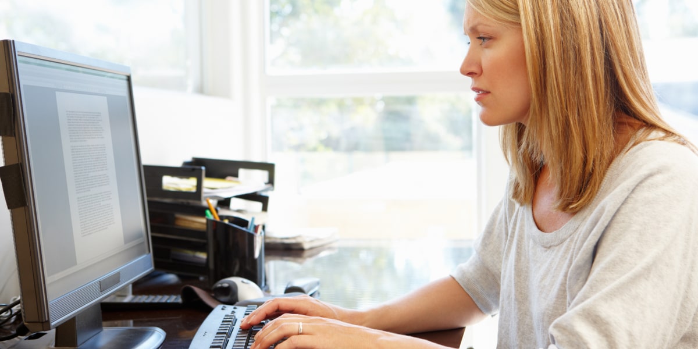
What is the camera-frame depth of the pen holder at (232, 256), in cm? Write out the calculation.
Edge pixels: (208, 218), (263, 288)
Real span across the view ≈ 19.1 cm
Apparent span = √((263 − 208)² + (288 − 218)²) = 89 px
Focal length ≈ 610 px
Depth = focal length × real span ÷ apparent span = 610 × 19.1 ÷ 89 = 130.9 cm
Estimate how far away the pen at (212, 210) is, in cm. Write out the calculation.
Edge pixels: (206, 198), (218, 220)
Real span across the view ≈ 5.9 cm
Apparent span = √((218 − 206)² + (220 − 198)²) = 25 px
Depth = focal length × real span ÷ apparent span = 610 × 5.9 ÷ 25 = 144.0 cm
